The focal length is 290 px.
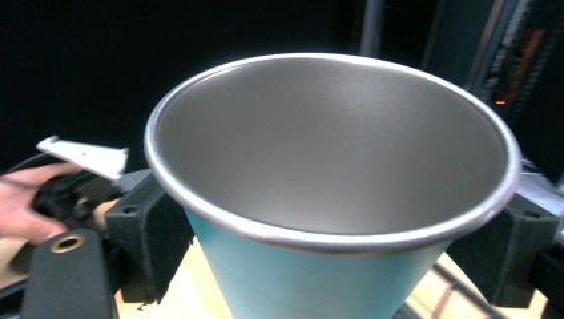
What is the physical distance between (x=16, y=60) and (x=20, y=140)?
0.162 metres

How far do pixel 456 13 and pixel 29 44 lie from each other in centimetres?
132.4

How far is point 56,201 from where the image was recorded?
28.7 cm

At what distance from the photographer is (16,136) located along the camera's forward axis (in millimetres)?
586

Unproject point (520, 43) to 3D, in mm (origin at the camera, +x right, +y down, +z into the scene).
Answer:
(1230, -597, 1476)

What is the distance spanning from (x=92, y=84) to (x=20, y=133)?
170 mm

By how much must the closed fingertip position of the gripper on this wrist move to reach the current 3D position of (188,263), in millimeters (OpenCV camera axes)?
(-119, 117, 228)

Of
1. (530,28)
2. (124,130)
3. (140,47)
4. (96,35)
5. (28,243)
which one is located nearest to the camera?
(28,243)

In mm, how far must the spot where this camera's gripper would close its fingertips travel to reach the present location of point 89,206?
300

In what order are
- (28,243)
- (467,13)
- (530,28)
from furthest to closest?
(530,28)
(467,13)
(28,243)

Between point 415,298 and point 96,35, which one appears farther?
point 96,35

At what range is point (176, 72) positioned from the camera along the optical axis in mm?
681

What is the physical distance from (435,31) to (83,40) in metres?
1.239

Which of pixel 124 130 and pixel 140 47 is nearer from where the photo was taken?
pixel 140 47

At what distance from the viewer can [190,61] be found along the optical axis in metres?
0.686

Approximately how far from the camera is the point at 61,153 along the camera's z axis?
0.943 ft

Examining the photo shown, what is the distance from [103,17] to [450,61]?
1.192m

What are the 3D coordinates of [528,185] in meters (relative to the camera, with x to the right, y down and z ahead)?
(1.302, 0.138, 1.511)

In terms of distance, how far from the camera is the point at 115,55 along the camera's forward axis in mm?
610

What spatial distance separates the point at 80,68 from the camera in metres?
0.591

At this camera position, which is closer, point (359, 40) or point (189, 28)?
point (189, 28)

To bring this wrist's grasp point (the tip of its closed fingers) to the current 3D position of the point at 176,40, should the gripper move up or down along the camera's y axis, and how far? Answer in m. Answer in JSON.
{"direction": "up", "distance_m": 0.275}

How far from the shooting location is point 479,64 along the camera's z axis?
100.5 centimetres

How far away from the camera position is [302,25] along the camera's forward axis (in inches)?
30.25

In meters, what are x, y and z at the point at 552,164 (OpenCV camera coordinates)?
(1.245, 0.023, 1.319)

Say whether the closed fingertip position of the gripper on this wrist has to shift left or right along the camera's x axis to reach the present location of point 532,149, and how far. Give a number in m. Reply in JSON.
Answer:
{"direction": "right", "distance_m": 1.269}

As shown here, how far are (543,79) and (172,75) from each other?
1.701 meters
